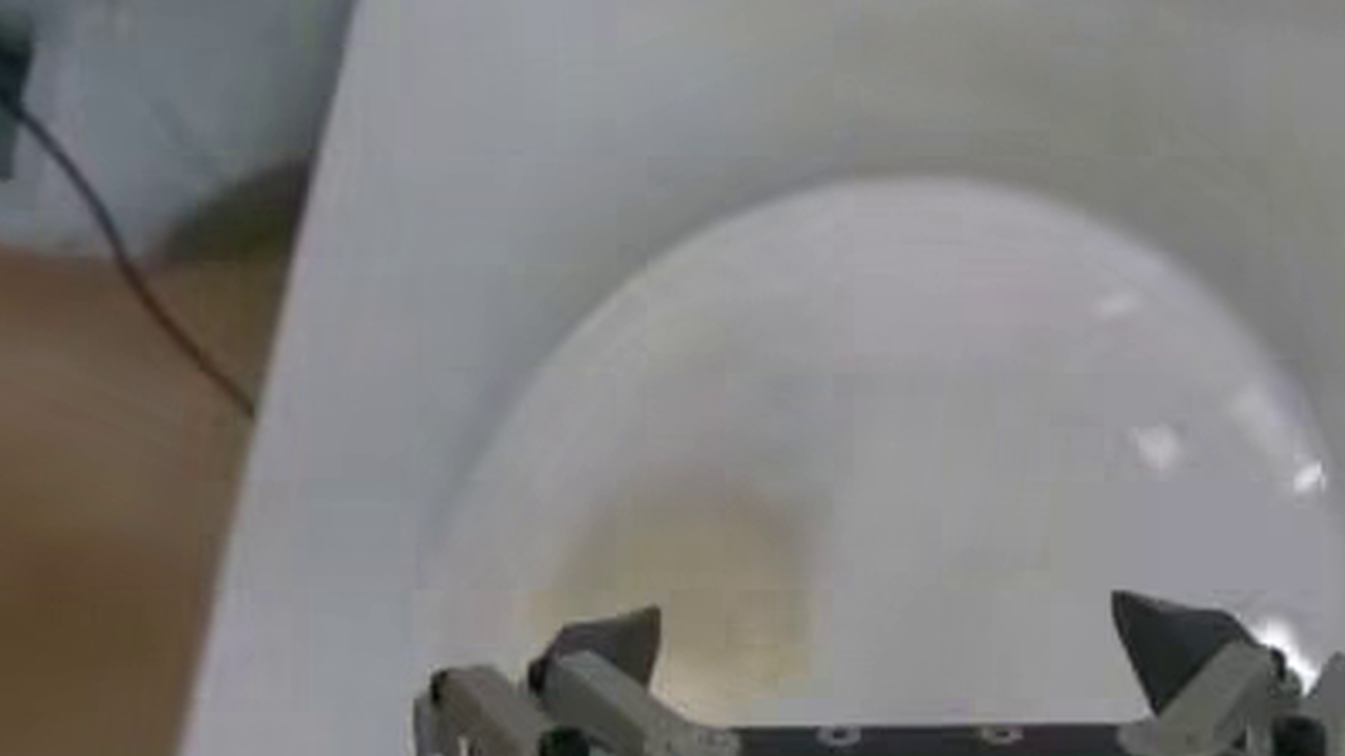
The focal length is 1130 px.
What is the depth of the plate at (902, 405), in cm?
38.1
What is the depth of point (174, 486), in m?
1.076
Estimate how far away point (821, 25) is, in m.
0.384
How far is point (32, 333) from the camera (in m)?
1.058
